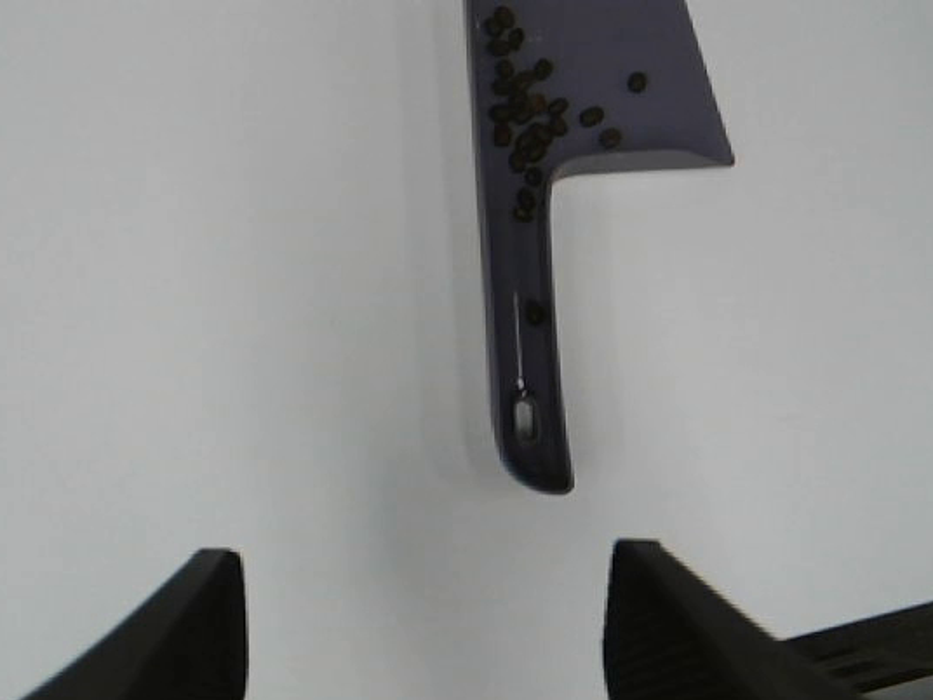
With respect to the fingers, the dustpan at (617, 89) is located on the right.
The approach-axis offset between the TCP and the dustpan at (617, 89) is 30 cm.
